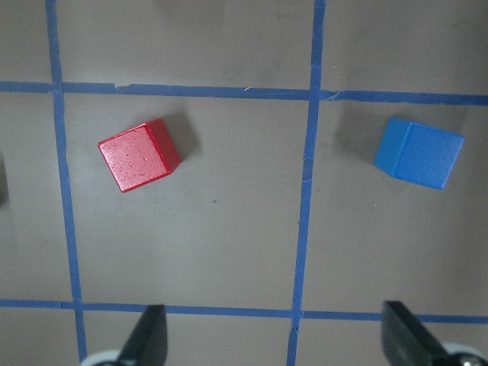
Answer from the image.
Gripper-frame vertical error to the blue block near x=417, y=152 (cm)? up 6.7
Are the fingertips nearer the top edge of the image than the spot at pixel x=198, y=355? yes
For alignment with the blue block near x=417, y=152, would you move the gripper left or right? right
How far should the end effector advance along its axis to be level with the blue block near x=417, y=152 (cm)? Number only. 14.7
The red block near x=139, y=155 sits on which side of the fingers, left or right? left
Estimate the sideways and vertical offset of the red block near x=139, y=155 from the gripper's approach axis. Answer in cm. left 10.3; up 6.5
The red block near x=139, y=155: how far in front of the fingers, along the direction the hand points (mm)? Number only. 151
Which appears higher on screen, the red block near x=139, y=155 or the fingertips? the red block near x=139, y=155
